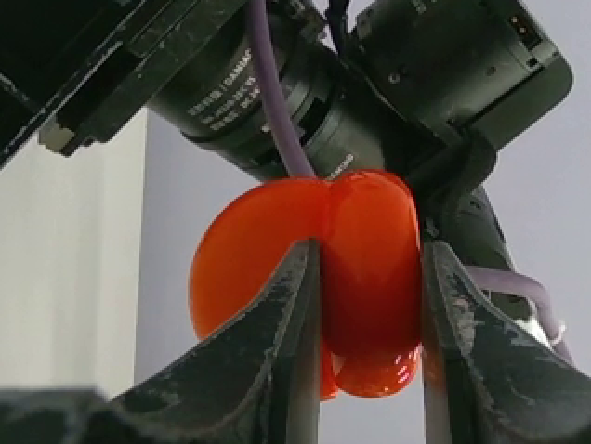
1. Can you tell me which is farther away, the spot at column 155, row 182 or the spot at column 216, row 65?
spot at column 155, row 182
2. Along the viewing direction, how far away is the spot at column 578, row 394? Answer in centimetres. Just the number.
7.2
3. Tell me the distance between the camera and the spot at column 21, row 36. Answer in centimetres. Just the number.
19.3
